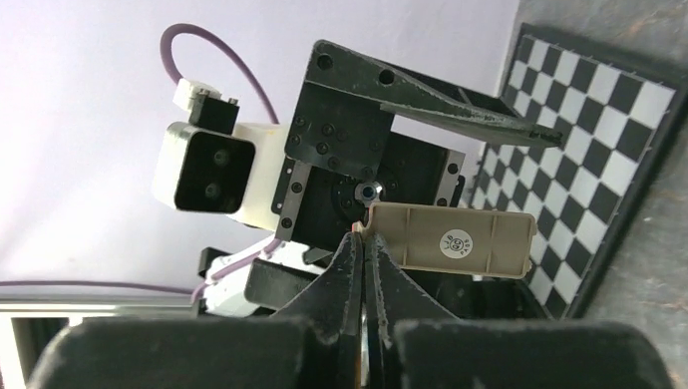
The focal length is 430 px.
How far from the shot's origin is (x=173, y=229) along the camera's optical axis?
831mm

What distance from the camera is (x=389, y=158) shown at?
240 mm

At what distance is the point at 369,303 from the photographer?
0.09m

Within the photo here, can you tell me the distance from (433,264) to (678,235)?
34.1 cm

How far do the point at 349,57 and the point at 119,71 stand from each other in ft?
2.10

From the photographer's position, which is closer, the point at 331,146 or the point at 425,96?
the point at 425,96

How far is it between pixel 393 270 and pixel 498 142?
109mm

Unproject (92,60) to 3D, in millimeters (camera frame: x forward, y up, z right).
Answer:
(703, 213, -398)

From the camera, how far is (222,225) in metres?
0.84

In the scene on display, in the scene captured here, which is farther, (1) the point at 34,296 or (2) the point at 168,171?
(1) the point at 34,296

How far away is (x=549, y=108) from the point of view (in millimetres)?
530

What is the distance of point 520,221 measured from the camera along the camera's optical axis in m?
0.14

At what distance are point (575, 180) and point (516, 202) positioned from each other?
0.13m

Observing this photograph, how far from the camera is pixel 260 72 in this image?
2.420 ft

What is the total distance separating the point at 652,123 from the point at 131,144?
75.4 cm

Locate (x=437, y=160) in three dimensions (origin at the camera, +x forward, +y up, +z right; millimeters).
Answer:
(242, 20, 53)

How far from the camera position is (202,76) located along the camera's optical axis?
72.8cm

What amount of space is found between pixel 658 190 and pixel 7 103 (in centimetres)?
90.9

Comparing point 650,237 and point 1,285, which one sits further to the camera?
point 1,285

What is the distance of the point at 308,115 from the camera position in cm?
22.2

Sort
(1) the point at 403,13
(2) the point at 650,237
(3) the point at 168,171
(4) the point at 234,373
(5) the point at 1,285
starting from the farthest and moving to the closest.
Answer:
(5) the point at 1,285 > (1) the point at 403,13 > (2) the point at 650,237 > (3) the point at 168,171 > (4) the point at 234,373

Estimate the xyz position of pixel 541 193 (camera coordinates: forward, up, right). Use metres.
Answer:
(0.536, 0.002, 0.254)

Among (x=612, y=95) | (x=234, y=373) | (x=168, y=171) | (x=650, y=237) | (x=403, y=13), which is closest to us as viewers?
(x=234, y=373)
